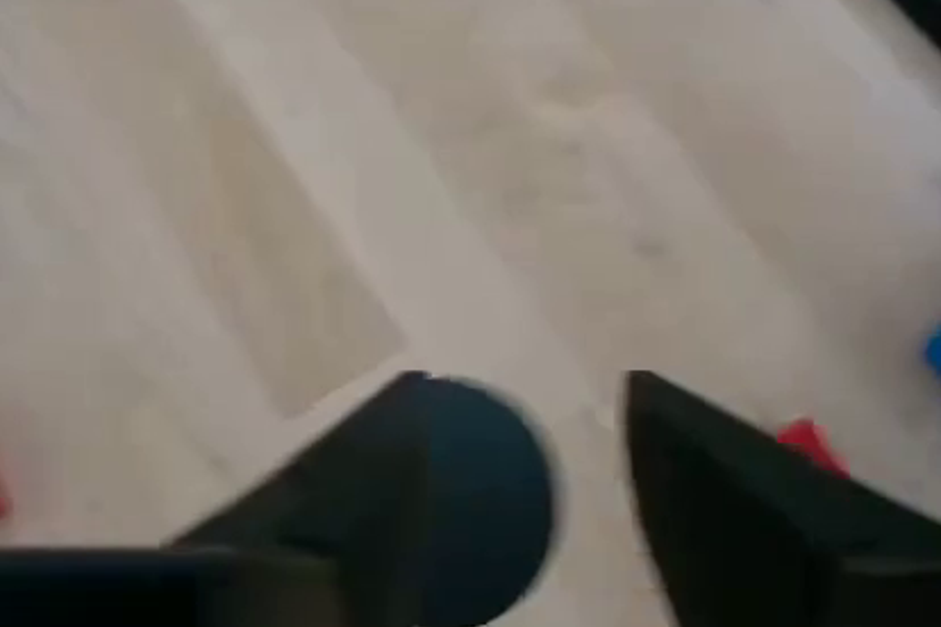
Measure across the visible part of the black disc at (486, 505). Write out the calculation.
Actual span ≈ 4.1 cm
Opposite edges: (485, 624), (488, 392)
Span in pixels = √((488 − 485)² + (624 − 392)²) = 232 px
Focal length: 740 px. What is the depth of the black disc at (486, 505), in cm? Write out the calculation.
Distance = focal length × actual span / span in pixels = 740 × 4.1 / 232 = 13.1 cm
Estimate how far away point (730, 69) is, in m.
0.325
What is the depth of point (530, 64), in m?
0.305
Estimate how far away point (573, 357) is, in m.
0.260
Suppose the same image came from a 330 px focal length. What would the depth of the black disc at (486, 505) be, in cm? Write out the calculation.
Distance = focal length × actual span / span in pixels = 330 × 4.1 / 232 = 5.8 cm
